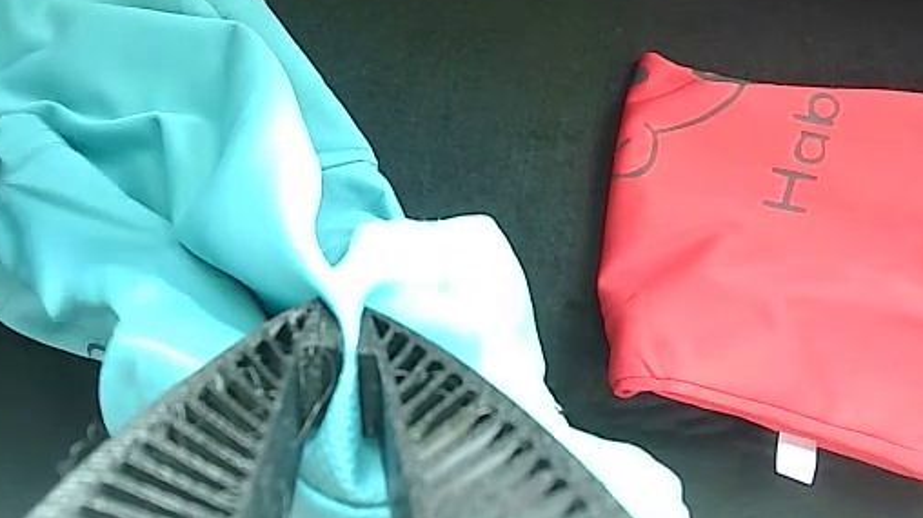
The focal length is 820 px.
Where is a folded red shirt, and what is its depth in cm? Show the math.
Location: (789, 269)
Endpoints: (775, 457), (789, 87)
Span in the image = √((789 - 775)² + (457 - 87)²) = 370 px
Physical span ≈ 14.2 cm
Distance = focal length × physical span / span in the image = 820 × 14.2 / 370 = 31.5 cm
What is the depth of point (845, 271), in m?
0.299
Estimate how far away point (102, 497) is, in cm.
9.0
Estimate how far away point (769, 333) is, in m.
0.291
